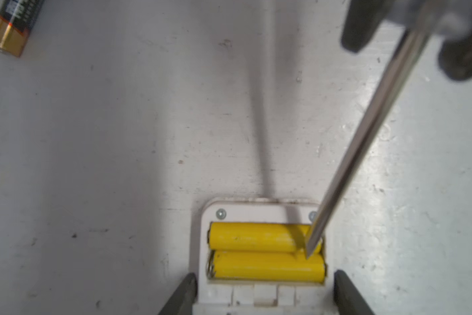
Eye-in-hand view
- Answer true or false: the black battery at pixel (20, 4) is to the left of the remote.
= true
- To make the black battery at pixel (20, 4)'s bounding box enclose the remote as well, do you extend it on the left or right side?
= right
